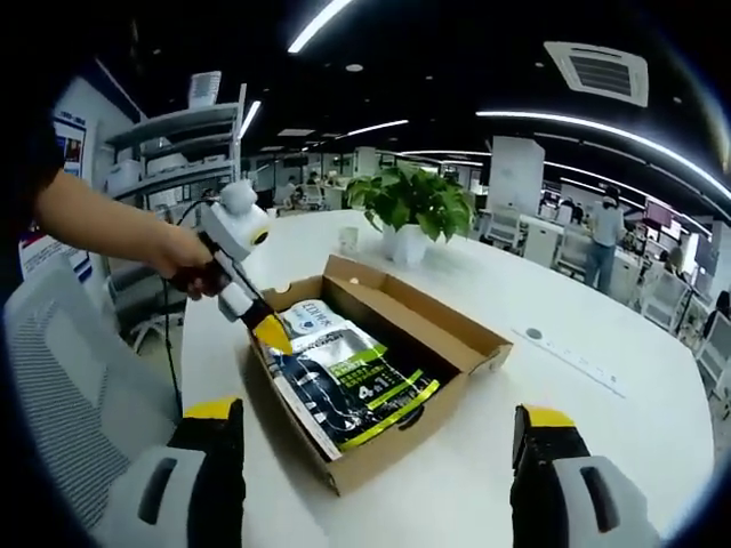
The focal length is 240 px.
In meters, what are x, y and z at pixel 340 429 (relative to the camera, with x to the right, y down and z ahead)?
(-0.031, 0.115, 0.177)

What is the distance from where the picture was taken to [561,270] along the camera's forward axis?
7.993ft

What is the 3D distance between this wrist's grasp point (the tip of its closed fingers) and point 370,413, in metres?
0.086

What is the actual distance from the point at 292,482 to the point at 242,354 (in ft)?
0.751

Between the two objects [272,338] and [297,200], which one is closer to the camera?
[272,338]

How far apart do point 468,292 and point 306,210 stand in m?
5.399

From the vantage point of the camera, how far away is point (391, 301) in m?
0.456

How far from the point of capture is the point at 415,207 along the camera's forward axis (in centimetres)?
62.4

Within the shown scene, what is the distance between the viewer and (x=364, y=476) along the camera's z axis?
173 millimetres

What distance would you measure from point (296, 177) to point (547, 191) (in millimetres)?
6694

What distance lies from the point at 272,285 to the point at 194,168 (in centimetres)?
173.1

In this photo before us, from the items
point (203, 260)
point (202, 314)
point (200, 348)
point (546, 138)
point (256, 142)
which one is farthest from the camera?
point (256, 142)

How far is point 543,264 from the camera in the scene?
2558 millimetres

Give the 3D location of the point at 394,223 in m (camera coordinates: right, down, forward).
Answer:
(0.042, -0.173, 0.581)

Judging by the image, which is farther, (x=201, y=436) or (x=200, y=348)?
(x=200, y=348)

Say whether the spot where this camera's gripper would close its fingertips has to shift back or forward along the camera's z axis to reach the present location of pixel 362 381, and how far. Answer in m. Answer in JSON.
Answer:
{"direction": "forward", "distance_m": 0.102}

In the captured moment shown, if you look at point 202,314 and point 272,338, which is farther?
point 202,314

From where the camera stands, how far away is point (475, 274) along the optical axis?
2.279 ft

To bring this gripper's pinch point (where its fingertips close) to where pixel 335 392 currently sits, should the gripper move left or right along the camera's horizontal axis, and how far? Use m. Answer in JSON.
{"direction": "left", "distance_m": 0.052}

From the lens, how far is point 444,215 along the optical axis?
64.4 centimetres

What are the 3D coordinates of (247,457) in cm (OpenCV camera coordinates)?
(-14.1, 17.8, 18.8)

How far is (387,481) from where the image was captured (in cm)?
18.6

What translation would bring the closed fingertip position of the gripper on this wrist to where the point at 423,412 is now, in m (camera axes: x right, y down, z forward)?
(0.026, 0.043, 0.051)

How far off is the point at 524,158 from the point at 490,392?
228.69 inches

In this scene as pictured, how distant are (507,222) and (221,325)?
3.428 metres

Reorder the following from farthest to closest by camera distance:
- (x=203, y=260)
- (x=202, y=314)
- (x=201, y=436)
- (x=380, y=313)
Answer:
(x=202, y=314)
(x=380, y=313)
(x=203, y=260)
(x=201, y=436)

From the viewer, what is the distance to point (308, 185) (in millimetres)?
5549
